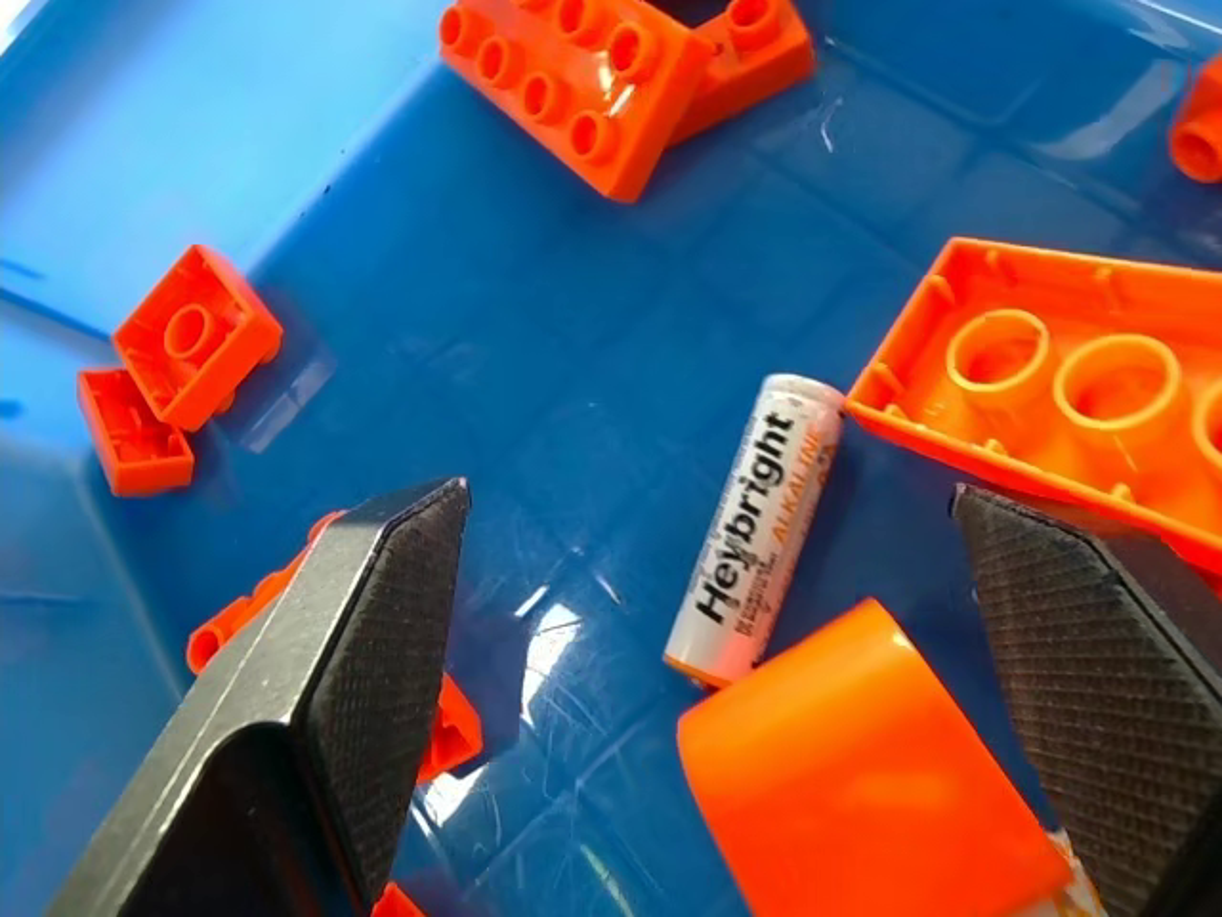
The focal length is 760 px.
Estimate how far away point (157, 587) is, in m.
0.183
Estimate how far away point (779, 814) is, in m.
0.092
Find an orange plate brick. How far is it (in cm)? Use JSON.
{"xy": [1068, 383], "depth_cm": 10.3}
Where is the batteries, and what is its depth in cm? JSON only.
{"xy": [755, 526], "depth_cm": 12.2}
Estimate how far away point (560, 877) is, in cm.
12.9
